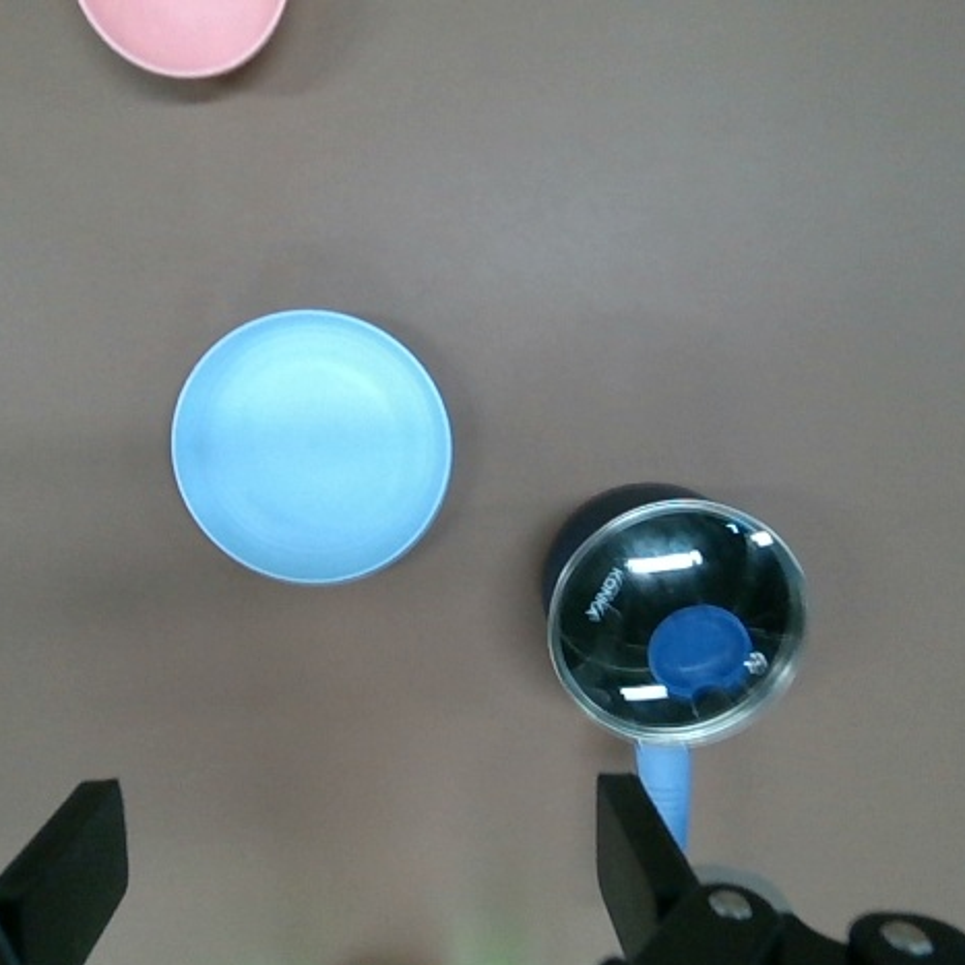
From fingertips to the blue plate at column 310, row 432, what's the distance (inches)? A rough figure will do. It measures 18 inches.
